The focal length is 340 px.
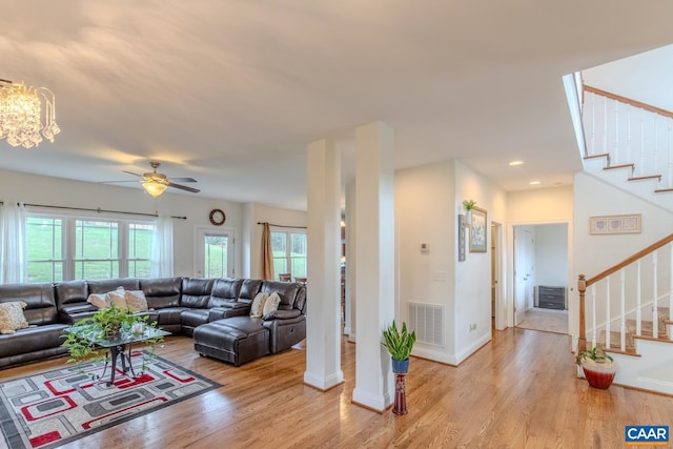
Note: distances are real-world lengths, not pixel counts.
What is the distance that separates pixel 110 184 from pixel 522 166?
696cm

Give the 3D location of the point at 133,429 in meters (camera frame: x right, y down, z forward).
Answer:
(-1.63, 1.64, 2.70)

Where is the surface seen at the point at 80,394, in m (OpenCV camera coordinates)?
(-2.51, 1.67, 3.31)

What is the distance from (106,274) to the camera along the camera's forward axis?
629 cm

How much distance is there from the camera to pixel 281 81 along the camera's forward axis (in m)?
2.34

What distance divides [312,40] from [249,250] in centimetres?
693

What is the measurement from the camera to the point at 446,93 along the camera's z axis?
8.25 ft

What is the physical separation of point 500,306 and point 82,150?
6.86 m

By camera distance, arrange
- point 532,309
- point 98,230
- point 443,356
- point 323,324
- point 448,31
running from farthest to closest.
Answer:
1. point 532,309
2. point 98,230
3. point 443,356
4. point 323,324
5. point 448,31

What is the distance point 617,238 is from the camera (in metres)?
4.68

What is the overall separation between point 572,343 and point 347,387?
3847mm

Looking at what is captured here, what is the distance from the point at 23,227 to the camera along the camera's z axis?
17.3ft

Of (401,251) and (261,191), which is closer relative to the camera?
(401,251)

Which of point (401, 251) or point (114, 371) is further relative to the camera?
point (401, 251)

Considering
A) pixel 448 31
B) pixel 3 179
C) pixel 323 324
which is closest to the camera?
pixel 448 31

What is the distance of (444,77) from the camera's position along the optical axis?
7.50 feet

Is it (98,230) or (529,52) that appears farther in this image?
(98,230)

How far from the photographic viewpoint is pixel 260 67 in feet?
7.10

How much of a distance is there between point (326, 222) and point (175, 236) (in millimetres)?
5013

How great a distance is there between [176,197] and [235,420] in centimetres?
555

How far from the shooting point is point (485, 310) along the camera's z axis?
5.35m

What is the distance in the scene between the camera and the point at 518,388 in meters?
3.53

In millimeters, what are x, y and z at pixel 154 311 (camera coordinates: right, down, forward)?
(-3052, 1460, 5633)
